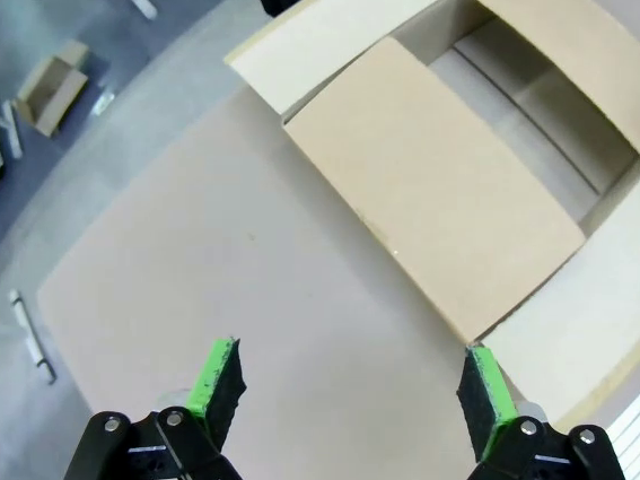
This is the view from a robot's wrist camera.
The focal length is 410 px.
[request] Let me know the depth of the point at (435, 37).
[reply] 0.398 m
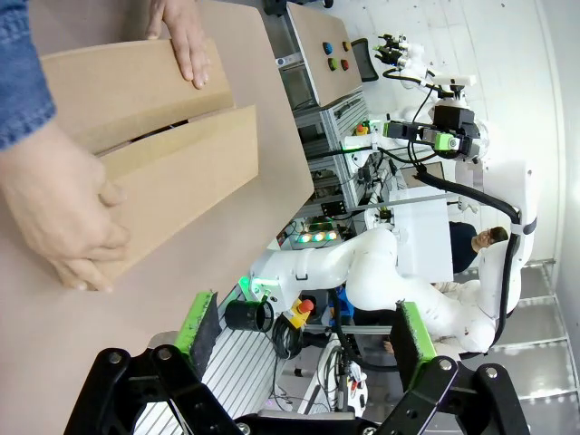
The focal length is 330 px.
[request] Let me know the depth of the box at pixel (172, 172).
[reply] 0.383 m
